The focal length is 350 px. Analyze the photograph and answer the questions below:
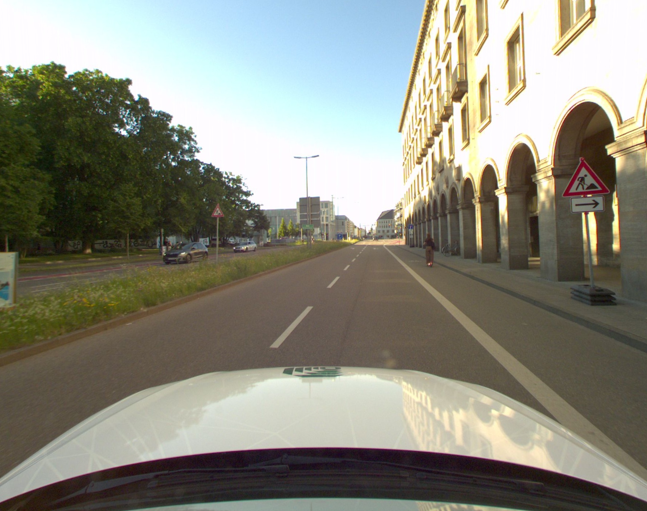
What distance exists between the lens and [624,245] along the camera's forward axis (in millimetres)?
7917

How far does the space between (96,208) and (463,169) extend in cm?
3304

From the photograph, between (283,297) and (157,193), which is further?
(157,193)

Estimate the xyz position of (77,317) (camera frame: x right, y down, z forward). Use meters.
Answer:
(-3.93, 0.97, 5.54)

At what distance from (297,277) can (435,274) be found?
18.3ft

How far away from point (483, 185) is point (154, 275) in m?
15.6

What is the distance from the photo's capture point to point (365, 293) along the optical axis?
9.66m

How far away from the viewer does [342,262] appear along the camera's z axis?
21498 millimetres

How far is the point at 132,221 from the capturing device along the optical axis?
30.1 meters

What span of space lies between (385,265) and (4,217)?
72.6 feet

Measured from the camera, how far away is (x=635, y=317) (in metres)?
6.22

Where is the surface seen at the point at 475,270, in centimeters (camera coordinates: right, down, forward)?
(613, 55, 1479)

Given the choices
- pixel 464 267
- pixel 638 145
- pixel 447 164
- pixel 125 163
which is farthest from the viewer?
pixel 125 163

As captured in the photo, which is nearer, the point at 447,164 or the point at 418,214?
the point at 447,164

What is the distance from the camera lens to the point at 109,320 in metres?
5.86

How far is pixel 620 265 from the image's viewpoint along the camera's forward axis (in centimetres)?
800

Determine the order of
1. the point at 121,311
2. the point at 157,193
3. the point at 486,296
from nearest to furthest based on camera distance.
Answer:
1. the point at 121,311
2. the point at 486,296
3. the point at 157,193

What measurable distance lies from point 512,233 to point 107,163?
3153cm

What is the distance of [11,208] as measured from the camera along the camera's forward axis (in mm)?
19787

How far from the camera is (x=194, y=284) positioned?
9.44 m

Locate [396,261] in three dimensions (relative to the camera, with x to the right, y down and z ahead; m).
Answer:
(4.40, 0.33, 21.89)

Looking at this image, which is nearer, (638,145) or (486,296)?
(638,145)

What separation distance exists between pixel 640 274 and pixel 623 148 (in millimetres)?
2605
